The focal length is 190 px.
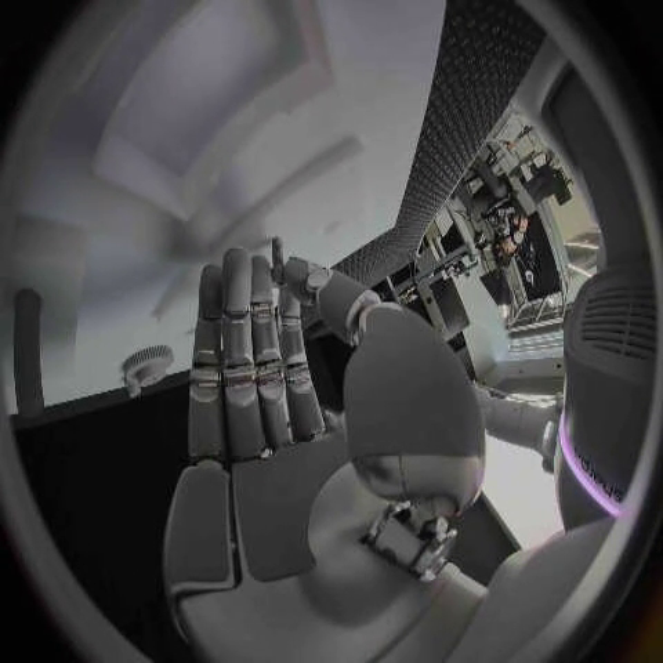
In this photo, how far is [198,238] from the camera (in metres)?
0.086

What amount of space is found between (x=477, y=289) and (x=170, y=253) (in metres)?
3.442

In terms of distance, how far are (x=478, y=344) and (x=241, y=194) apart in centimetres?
359.4

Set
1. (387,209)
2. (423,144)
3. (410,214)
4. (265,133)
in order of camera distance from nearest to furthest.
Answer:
(265,133) < (423,144) < (387,209) < (410,214)

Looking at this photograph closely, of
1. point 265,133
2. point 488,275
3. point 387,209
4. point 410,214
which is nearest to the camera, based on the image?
point 265,133

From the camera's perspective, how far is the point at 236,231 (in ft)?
0.326

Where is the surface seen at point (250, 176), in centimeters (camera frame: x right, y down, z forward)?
(-3.6, -5.9, 7.3)

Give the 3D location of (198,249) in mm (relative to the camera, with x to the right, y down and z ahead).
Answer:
(-77, -39, 92)

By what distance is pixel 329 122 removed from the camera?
0.066 m

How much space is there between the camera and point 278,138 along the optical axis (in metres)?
0.063

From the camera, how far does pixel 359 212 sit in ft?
0.498

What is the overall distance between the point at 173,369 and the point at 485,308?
356.1 cm

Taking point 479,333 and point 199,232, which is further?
point 479,333

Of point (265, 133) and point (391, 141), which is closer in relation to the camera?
point (265, 133)

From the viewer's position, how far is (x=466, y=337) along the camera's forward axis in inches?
102.57

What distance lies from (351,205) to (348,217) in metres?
0.016

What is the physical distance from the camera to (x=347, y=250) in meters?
0.222

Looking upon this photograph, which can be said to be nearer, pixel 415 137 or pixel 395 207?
pixel 415 137

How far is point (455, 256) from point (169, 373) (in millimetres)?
1404

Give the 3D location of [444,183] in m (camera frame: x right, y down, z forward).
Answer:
(0.150, -0.150, 0.180)

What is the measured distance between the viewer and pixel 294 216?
4.42 inches

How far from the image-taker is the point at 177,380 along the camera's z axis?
0.303 meters

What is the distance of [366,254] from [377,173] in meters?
0.174
